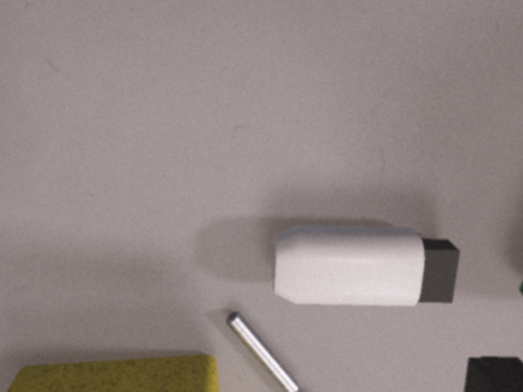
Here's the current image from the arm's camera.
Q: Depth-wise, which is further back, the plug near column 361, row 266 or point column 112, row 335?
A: point column 112, row 335
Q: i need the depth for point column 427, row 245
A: 5.9 inches
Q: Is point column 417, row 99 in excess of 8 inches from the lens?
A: no
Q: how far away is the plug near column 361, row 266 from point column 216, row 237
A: 1.7 inches
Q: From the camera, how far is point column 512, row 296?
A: 6.6 inches
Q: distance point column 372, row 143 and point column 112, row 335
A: 3.7 inches
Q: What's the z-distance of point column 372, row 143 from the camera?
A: 6.0 inches
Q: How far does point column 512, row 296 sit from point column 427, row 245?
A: 1.6 inches
